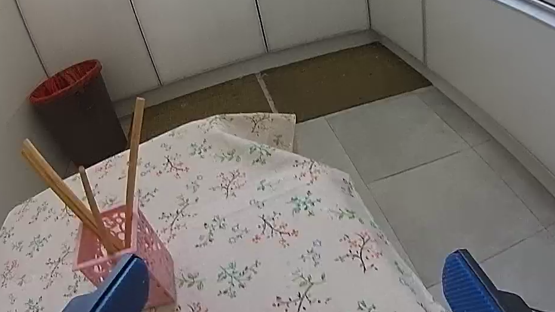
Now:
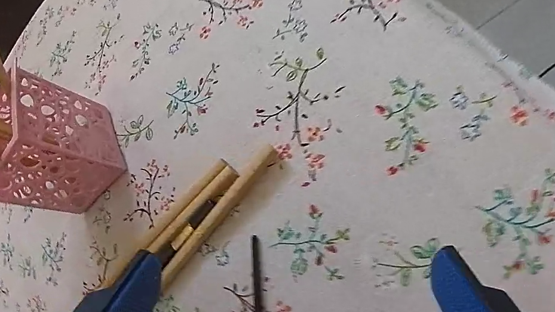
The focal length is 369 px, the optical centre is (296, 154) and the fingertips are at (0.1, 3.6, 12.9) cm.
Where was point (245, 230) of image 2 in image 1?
out of view
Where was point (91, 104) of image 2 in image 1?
[164, 249]
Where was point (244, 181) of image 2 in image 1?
out of view
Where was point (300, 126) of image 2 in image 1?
out of view
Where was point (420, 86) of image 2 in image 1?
[373, 308]
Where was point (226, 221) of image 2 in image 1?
out of view
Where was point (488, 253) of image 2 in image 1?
out of view
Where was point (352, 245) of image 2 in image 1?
out of view
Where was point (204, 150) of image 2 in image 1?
[237, 309]
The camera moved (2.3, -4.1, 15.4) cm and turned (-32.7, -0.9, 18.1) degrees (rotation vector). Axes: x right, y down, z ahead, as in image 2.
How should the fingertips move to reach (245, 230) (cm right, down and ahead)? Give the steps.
Match in image 1: out of view, so can't triangulate
Depth by eye ≈ 21.2 cm
Right of the camera = (x − centre x) × depth / focal length = (245 − 296) × 21.2 / 369 = -2.9 cm
Down from the camera = (y − centre y) × depth / focal length = (230 − 154) × 21.2 / 369 = 4.4 cm
From the fingertips = (right, down, depth) − fingertips = (-2.9, 4.4, 21.2) − (0.1, 3.6, 12.9) = (-3.0, 0.8, 8.3) cm
Between the fingers? no
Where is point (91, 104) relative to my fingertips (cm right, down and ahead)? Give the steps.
Match in image 1: (164, 249)
Lens distortion: too large to triangulate
Depth by eye ≈ 26.3 cm
Right of the camera ≈ -16.6 cm
Down from the camera ≈ -4.1 cm
From the fingertips = (right, down, depth) − fingertips = (-16.6, -4.1, 26.3) − (0.1, 3.6, 12.9) = (-16.7, -7.7, 13.4) cm
Between the fingers? no
